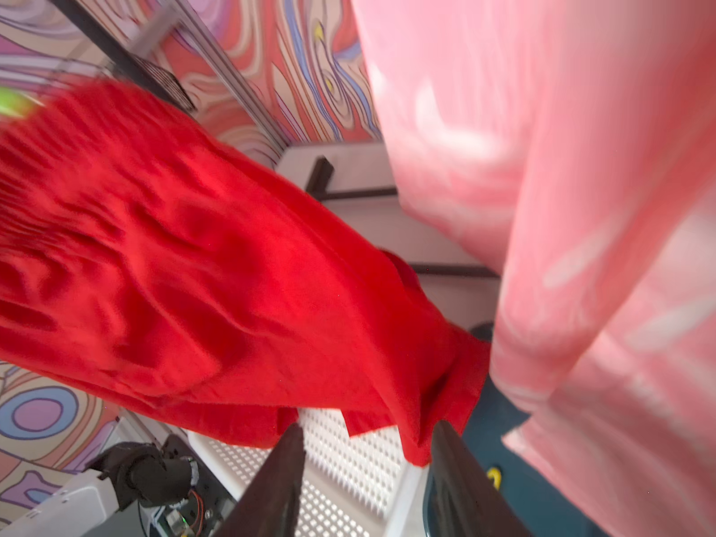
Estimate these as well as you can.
more remote of the point at (321, 395) and the point at (142, 127): The point at (321, 395)
farther object (the point at (529, 496) | the point at (131, 326)): The point at (529, 496)
shallower of the point at (95, 518) and the point at (68, 470): The point at (95, 518)
the point at (77, 175) depth value: 11 cm
